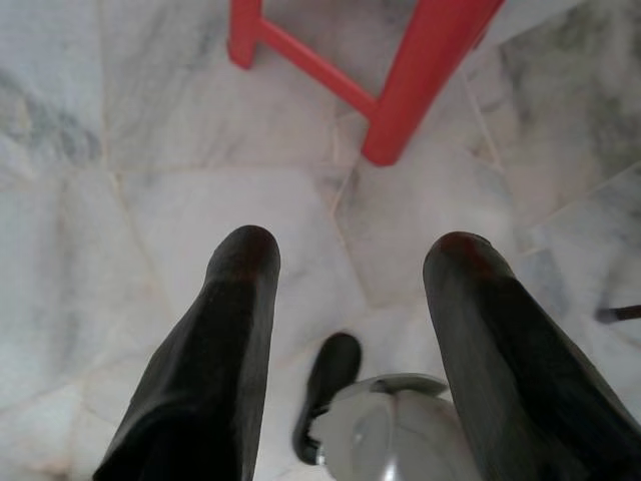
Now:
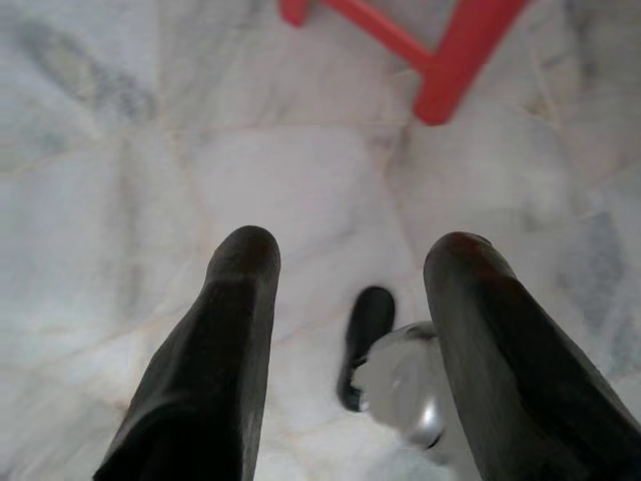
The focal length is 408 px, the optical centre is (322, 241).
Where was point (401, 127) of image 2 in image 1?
[350, 168]
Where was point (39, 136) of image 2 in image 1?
out of view
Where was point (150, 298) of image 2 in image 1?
[87, 348]
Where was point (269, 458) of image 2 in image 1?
out of view
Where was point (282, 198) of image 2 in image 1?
hidden
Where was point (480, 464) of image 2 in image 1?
on the gripper
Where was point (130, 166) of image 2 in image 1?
[68, 208]
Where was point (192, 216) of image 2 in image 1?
[135, 260]
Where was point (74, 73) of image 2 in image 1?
[8, 110]
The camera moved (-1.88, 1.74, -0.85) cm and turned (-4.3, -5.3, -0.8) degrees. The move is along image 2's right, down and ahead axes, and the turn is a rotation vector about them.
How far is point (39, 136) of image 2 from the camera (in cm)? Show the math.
Match in image 1: out of view, so can't triangulate
Estimated depth ≈ 64.6 cm
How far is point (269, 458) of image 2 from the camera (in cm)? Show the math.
Match in image 1: out of view, so can't triangulate
Estimated depth ≈ 63.6 cm
